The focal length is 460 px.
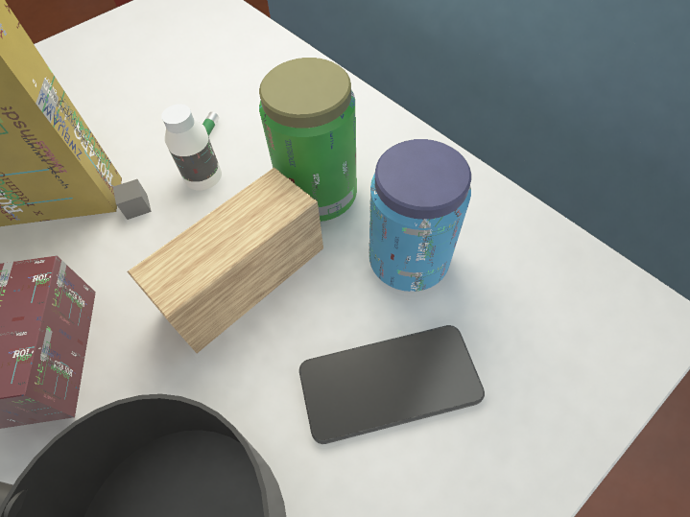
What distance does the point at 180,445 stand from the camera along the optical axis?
0.380 metres

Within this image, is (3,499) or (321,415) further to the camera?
(321,415)

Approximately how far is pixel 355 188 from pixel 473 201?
13.3cm

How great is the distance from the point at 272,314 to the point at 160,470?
161 millimetres

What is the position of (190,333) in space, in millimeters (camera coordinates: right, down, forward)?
(-135, 65, 396)

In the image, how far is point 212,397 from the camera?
0.404m

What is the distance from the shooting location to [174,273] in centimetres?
37.8

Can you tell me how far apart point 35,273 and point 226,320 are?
0.169 m

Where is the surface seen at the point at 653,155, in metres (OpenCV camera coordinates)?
(0.349, -0.116, 0.524)

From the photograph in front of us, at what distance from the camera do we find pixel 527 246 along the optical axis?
1.565 feet

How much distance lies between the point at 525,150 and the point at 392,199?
0.398 metres

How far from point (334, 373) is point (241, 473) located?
0.109 metres

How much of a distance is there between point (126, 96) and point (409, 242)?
0.488 metres

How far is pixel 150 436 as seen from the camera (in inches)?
14.71

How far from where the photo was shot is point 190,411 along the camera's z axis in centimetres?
33.3

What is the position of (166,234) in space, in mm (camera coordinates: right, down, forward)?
(-198, -27, 500)

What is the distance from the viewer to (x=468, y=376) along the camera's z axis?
399 mm

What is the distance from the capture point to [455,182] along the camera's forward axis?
1.161 ft

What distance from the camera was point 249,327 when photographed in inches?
17.26
